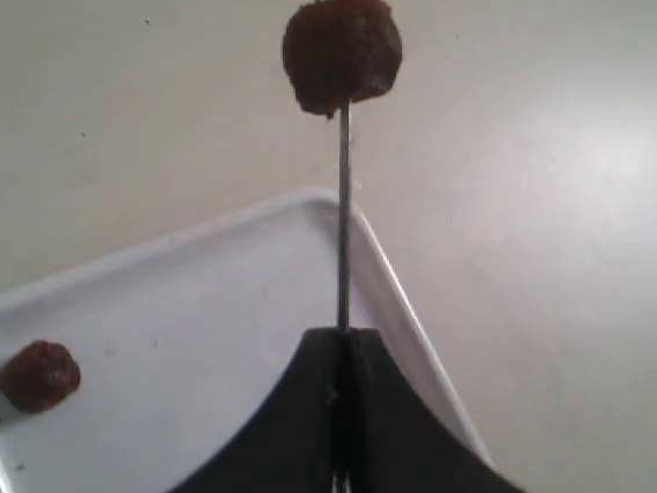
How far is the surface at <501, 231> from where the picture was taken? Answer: 0.342 m
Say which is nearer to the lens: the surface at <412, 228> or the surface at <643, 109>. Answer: the surface at <412, 228>
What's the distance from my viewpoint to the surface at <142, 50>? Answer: 0.283 m
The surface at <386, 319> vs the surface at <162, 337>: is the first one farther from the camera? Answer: yes
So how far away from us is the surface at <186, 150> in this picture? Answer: 0.276 m
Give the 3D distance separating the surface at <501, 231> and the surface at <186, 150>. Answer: 0.189 m
